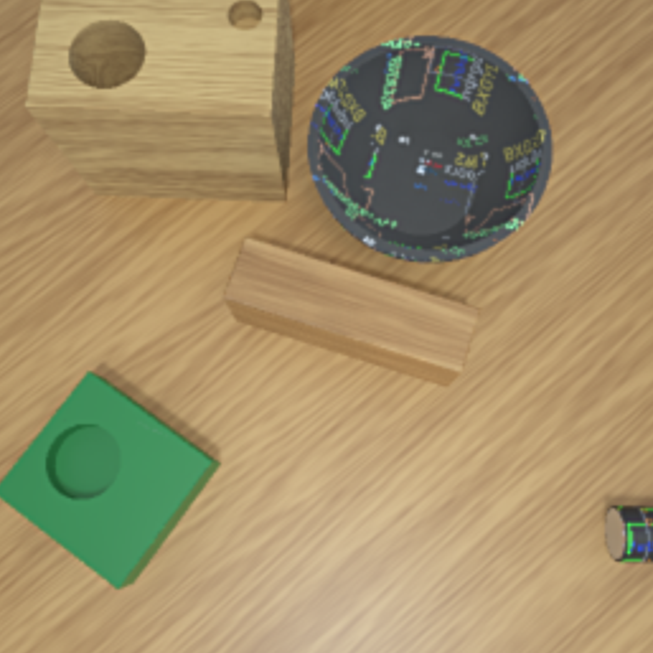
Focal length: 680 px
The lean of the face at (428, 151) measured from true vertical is 90°.
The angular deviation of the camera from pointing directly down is 14°.
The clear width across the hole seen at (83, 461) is 1 in.
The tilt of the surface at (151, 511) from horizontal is 1°.
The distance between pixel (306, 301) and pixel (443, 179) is 4 in.
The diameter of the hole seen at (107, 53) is 1 in.
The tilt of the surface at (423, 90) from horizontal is 56°.
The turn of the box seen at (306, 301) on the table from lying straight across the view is 18°.
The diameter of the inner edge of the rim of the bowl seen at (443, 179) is 3 in.
